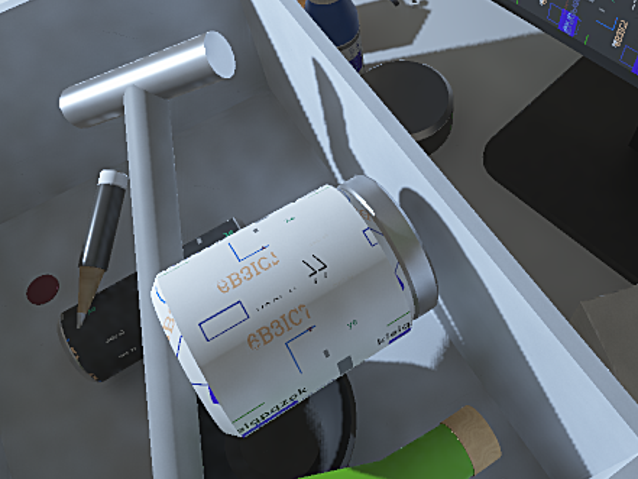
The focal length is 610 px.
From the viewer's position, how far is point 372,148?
13.29 inches

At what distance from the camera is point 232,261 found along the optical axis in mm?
280

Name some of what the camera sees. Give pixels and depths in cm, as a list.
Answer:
- jar (294,301): 26.9 cm
- coin (42,290): 48.0 cm
- marker (100,236): 40.9 cm

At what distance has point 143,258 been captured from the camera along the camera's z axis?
340mm

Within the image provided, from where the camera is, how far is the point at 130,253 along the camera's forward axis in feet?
1.592

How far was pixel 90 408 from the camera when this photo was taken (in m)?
0.435

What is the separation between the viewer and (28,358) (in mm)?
459

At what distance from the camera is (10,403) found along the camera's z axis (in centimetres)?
44.6

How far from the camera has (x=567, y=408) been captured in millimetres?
273

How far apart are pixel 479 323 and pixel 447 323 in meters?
0.069

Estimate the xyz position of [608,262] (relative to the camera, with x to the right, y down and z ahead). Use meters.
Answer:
(0.204, 0.016, 0.418)

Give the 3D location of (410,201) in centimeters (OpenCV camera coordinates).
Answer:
(5.0, -2.1, 32.6)
